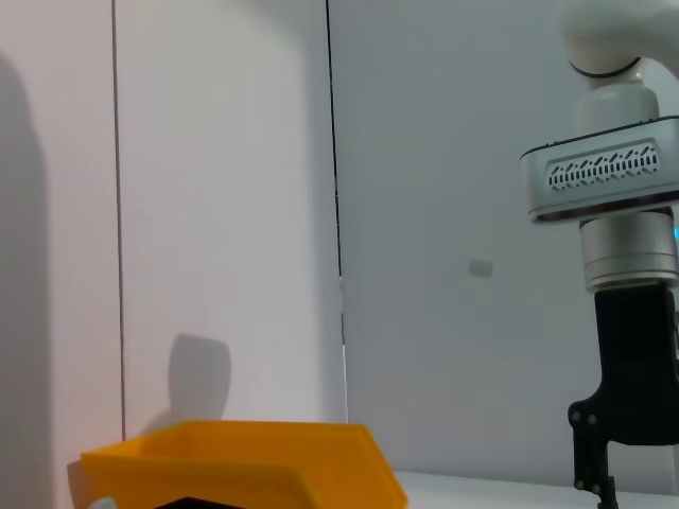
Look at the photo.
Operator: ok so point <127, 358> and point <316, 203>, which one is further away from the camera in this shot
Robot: Point <316, 203>.
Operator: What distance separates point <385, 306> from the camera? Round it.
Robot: 0.88 m.
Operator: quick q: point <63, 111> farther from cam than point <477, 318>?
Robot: No.
